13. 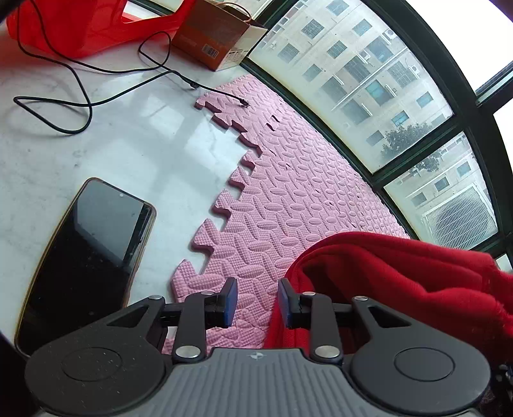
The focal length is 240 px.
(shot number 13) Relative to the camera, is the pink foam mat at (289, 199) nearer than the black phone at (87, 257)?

No

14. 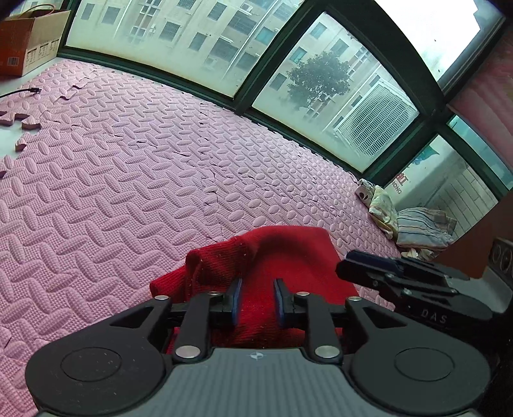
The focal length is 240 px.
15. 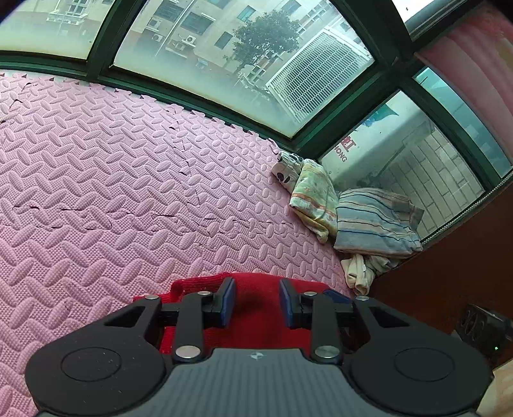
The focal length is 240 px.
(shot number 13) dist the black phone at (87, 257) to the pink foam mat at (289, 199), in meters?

In the real scene, the black phone at (87, 257) and the pink foam mat at (289, 199) are separated by 0.285 meters, point to point.

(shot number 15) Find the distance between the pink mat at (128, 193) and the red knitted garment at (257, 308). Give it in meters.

The straight-line distance between the pink mat at (128, 193) and the red knitted garment at (257, 308) is 0.198 meters.

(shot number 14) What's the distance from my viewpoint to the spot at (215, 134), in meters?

Relative to the camera, the spot at (215, 134) sits at a depth of 0.453 meters.

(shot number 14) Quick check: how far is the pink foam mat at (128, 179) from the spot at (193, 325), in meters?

As the crow flies, the pink foam mat at (128, 179) to the spot at (193, 325) is 0.249 meters.

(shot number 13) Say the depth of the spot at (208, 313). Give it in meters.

Seen from the camera, the spot at (208, 313) lies at a depth of 0.096 meters.

